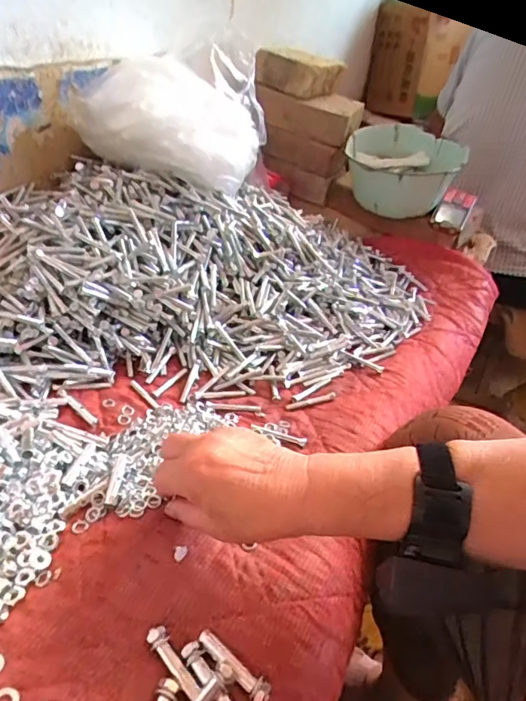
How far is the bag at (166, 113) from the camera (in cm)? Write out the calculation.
Opposite edges: (66, 113), (263, 113)
Real span ~ 25.9 cm
Span in the image = 263 - 66 = 197 px
Focal length ~ 500 px
Depth = focal length * real span / span in the image = 500 * 25.9 / 197 = 65.7 cm
